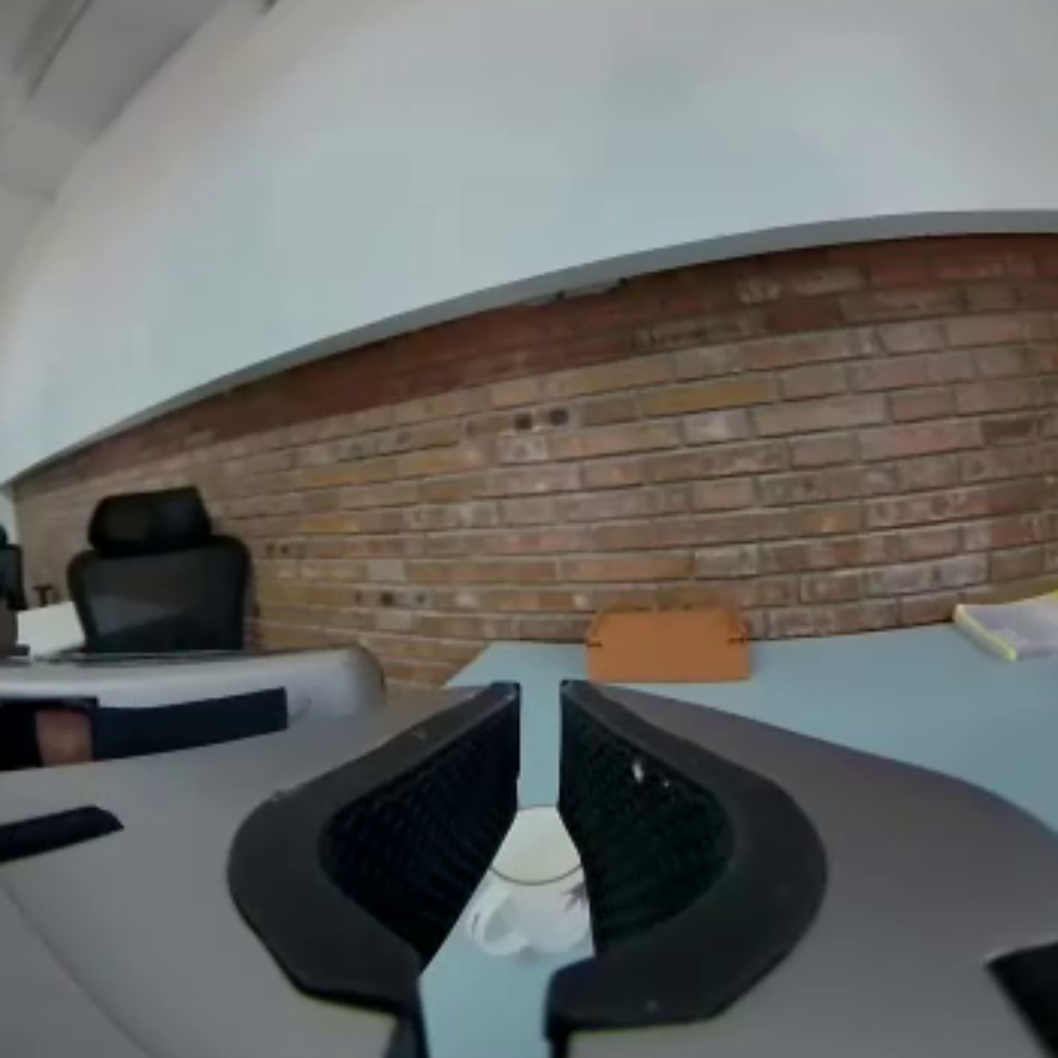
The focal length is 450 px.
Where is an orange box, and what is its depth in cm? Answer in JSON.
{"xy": [666, 645], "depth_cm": 63.3}
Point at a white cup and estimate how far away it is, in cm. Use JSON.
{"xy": [530, 884], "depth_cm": 22.6}
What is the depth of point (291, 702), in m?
0.094
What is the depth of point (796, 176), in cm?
55.4
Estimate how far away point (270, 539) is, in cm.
115.7
